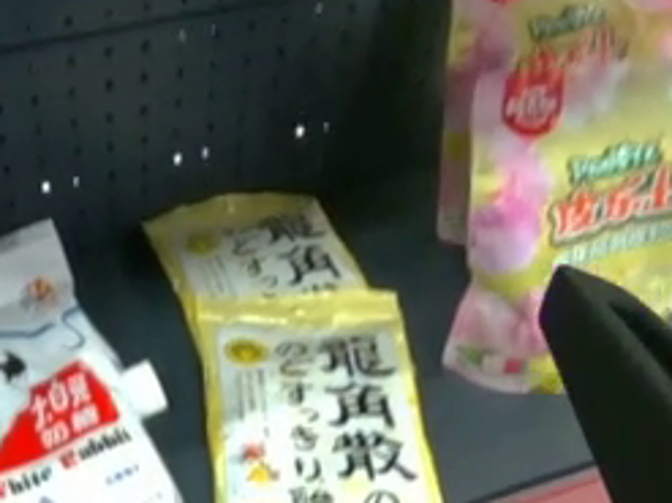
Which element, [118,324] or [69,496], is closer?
[69,496]

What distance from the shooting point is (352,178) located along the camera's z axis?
2.365ft

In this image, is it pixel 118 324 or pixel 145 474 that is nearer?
pixel 145 474

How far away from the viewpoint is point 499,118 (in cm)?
51.3

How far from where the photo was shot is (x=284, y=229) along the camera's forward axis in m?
0.644

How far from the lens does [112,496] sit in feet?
1.494

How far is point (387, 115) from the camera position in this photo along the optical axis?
698 millimetres

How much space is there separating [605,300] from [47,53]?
18.37 inches

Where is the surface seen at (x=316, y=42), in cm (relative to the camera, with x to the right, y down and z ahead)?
(-1.5, -13.9, 62.5)

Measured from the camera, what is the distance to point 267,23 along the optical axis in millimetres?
596

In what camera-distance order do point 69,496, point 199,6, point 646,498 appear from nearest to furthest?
1. point 646,498
2. point 69,496
3. point 199,6

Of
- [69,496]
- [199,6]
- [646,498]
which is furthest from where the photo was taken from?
[199,6]

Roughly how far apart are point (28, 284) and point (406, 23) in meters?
0.317

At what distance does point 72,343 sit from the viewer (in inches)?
19.62

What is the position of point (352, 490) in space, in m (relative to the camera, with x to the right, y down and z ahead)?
(0.009, 0.131, 0.491)

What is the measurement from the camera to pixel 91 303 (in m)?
0.584

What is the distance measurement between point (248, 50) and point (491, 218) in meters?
0.196

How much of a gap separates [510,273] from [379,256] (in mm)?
139

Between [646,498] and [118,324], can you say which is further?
[118,324]

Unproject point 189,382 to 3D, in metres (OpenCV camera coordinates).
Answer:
(-0.090, 0.082, 0.546)

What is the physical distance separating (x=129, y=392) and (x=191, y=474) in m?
0.060

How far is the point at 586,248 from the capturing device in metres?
0.549
